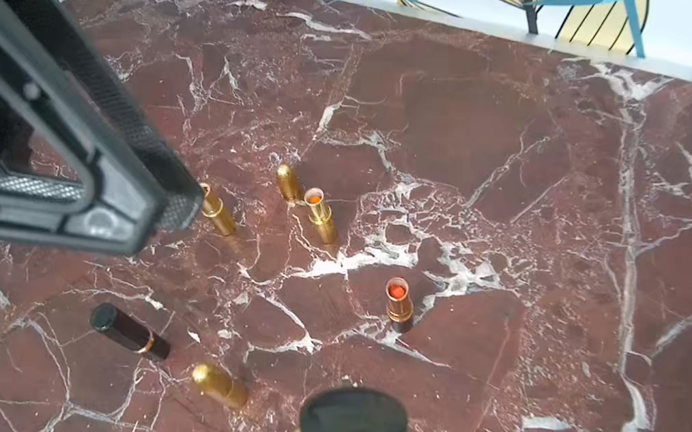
Determine whether the spot at [690, 315] is positioned at a distance of less than 6 inches from the camera. Yes or no? No
In this picture, how far from the camera is the spot at [275, 122], in inches? Leave out the unit. 19.9
whether the spot at [30, 95] is farther from the viewer than the spot at [314, 78]
Yes or no? No
Find the depth of the spot at [121, 211]. (in inches) Leave out the unit. 3.9
